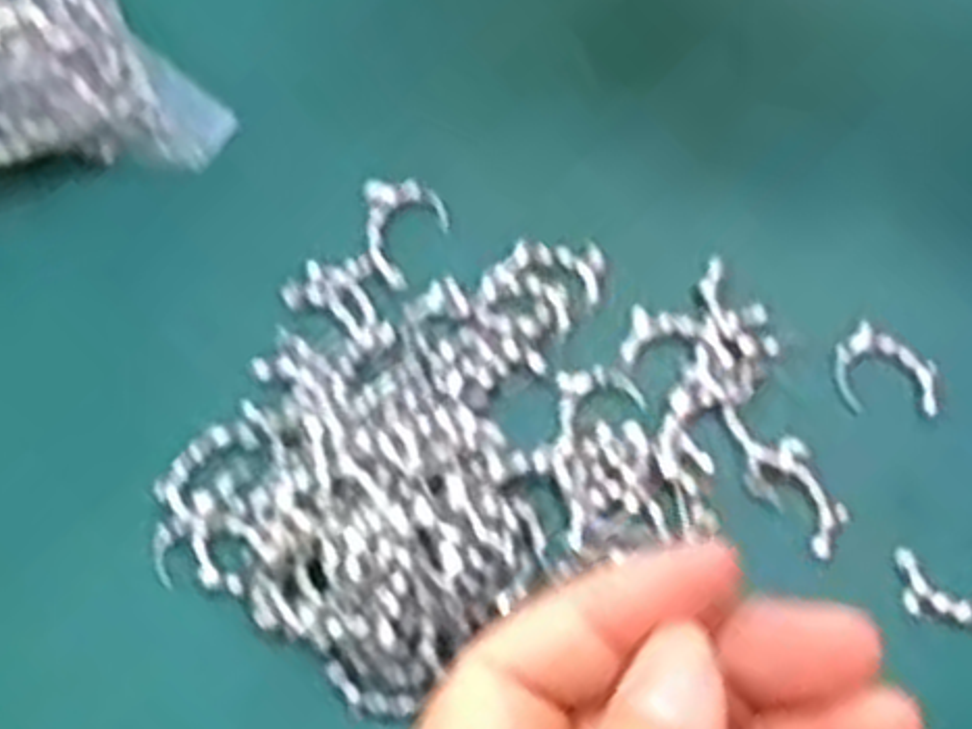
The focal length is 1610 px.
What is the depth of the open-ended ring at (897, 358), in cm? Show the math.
Opposite edges: (831, 370), (938, 370)
True span ≈ 2.1 cm
Span in the image = 938 − 831 = 107 px
Distance = focal length × true span / span in the image = 1610 × 2.1 / 107 = 31.6 cm
